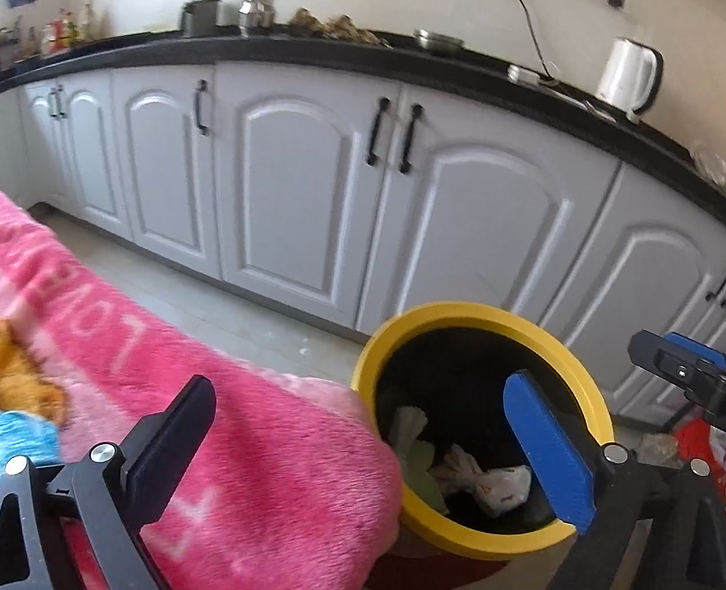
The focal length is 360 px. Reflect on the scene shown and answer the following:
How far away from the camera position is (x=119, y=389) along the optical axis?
0.636 ft

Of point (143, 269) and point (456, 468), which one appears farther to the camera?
point (143, 269)

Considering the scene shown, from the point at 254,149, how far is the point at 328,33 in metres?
0.459

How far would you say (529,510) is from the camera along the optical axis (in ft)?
1.012

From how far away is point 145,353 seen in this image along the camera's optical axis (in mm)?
215

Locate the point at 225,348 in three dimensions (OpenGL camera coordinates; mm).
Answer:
(-376, -149, -916)

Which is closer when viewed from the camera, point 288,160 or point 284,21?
point 288,160

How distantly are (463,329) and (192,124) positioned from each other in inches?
28.33

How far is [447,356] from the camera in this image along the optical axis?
1.341 feet

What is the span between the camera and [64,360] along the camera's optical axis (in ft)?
0.638

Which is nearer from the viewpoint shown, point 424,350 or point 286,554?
point 286,554

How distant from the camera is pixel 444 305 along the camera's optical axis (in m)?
0.382

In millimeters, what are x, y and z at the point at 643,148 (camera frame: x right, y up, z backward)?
(459, 232, -405)

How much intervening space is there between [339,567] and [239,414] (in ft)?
0.354

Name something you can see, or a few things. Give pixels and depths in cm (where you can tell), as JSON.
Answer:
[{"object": "pink blanket", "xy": [252, 470], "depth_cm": 17.5}, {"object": "white kettle", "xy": [629, 71]}, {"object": "yellow-rimmed trash bin", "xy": [470, 314], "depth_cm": 38.7}, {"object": "black countertop", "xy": [355, 54], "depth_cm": 48.5}]

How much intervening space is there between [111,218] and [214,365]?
114.1 cm

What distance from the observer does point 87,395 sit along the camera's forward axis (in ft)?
0.600

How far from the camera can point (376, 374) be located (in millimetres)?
306
